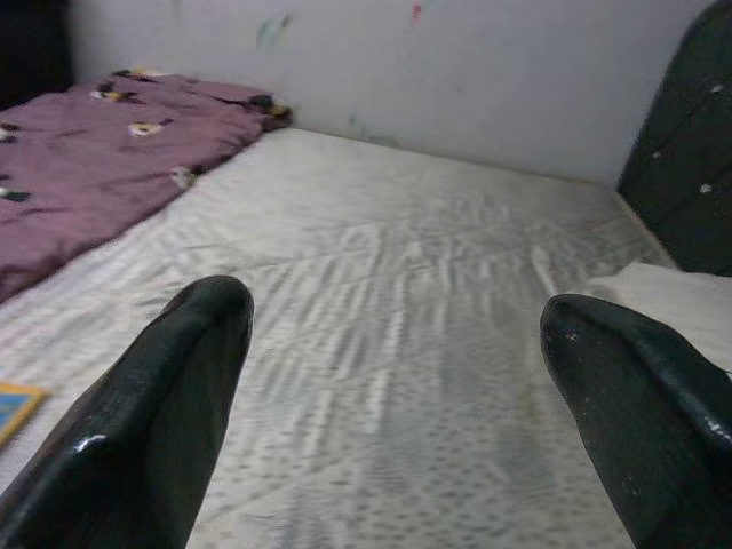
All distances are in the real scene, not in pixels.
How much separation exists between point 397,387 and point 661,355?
0.542 m

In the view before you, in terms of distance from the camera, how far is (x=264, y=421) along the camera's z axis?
0.522 meters

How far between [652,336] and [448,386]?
55.8 centimetres

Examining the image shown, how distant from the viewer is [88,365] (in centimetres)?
55.8

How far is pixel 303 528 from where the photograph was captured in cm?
42.9

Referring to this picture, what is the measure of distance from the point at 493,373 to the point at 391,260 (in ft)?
0.994

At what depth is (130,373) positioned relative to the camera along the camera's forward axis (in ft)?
0.209

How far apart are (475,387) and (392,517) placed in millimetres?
222

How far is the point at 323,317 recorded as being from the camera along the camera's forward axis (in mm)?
695

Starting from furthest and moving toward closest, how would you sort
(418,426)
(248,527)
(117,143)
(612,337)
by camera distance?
(117,143) → (418,426) → (248,527) → (612,337)

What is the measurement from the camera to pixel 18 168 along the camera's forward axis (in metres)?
0.930

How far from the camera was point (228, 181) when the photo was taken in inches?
41.90

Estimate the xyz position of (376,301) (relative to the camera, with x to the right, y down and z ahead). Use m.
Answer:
(0.011, 0.043, 0.750)

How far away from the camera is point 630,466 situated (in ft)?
0.239

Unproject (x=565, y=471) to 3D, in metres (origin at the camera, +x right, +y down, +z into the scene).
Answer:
(0.222, 0.224, 0.527)

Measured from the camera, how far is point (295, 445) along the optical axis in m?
0.502

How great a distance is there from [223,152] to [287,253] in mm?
473

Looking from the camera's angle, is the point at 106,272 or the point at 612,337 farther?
the point at 106,272

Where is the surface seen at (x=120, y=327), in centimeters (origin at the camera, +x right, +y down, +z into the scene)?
(-33.1, 7.1, 61.8)

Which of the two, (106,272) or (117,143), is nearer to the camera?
(106,272)

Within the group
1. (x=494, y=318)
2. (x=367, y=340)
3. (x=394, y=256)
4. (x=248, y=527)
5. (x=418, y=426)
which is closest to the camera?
(x=248, y=527)

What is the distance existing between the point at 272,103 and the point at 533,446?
3.906ft
